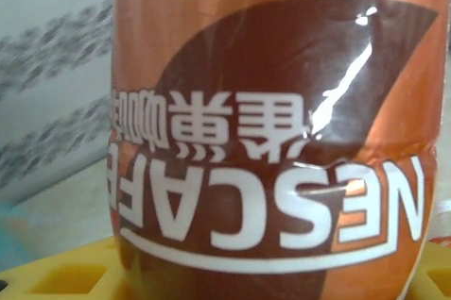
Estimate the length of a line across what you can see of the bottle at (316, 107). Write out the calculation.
Physical size ≈ 6.2 cm
Edge pixels: (112, 99), (441, 112)
Apparent size = sqrt((441 - 112)^2 + (112 - 99)^2) = 329 px
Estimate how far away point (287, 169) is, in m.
0.055
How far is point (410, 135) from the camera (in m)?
0.063
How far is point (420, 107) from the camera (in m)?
0.064
